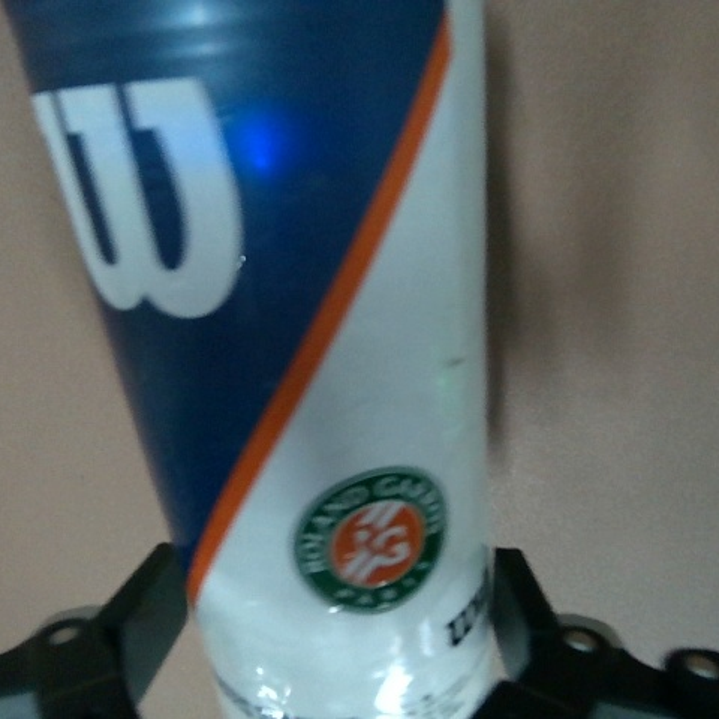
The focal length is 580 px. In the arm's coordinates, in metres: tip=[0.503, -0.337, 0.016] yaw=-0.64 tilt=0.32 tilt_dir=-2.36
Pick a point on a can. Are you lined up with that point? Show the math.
Can: pixel (270, 161)
Spot straight below the gripper: (347, 527)
Offset right in the image ≈ 0.001 m
Offset up in the image ≈ 0.117 m
Image right, in the arm's axes = (cos(yaw), sin(yaw)) = (cos(-0.64), sin(-0.64)) = (0.802, -0.597)
Image up, in the arm's axes = (-sin(yaw), cos(yaw)) = (0.597, 0.802)
Move = offset right · image right + offset up · image up = 0.001 · (0.802, -0.597) + 0.117 · (0.597, 0.802) = (0.071, 0.093) m
Target = tip + move = (0.503, -0.337) + (0.071, 0.093) = (0.574, -0.244) m
Length of the move = √(0.071² + 0.093²) = 0.117 m
Lined up (within 0.02 m)? 0.117 ≥ 0.02, so no
